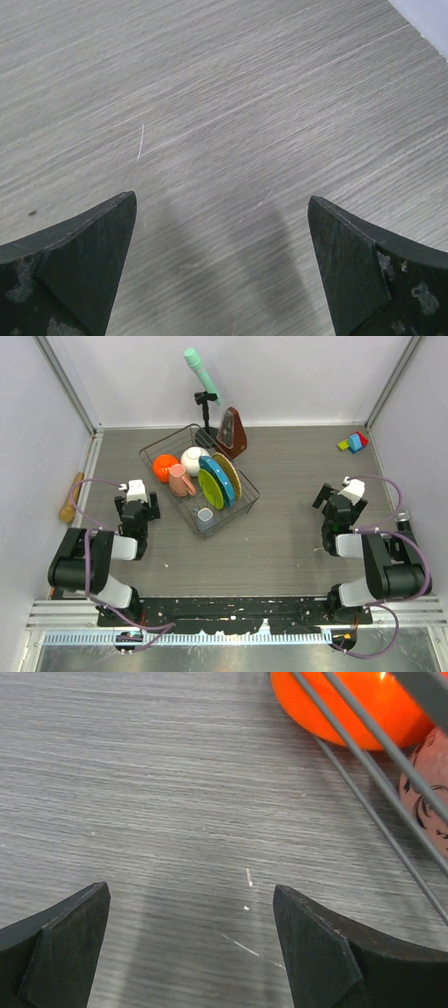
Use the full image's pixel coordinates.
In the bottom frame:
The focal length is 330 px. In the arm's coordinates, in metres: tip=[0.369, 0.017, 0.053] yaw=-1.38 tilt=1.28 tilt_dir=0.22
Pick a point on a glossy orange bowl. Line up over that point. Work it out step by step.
Glossy orange bowl: at (383, 701)
Spot straight below the gripper: (196, 912)
Offset right in the image ≈ 0.096 m
Offset up in the image ≈ 0.087 m
Image right, in the arm's axes = (cos(yaw), sin(yaw)) = (cos(-1.38), sin(-1.38)) = (0.190, -0.982)
Image up, in the arm's axes = (-sin(yaw), cos(yaw)) = (0.982, 0.190)
Move = offset right × image right + offset up × image up = 0.096 × (0.190, -0.982) + 0.087 × (0.982, 0.190) = (0.104, -0.078) m
New position = tip + move = (0.369, 0.017) + (0.104, -0.078) = (0.473, -0.061) m
Distance to move = √(0.104² + (-0.078)²) = 0.130 m
Lined up to begin with (within 0.02 m)? 0.130 ≥ 0.02, so no
